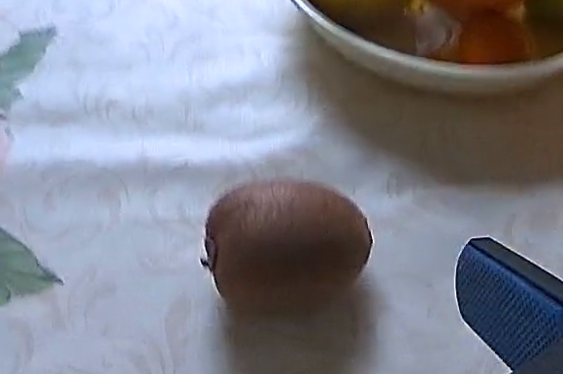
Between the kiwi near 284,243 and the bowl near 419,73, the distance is 11 cm.
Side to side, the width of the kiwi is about 6 cm.
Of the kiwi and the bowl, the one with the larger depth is the bowl.
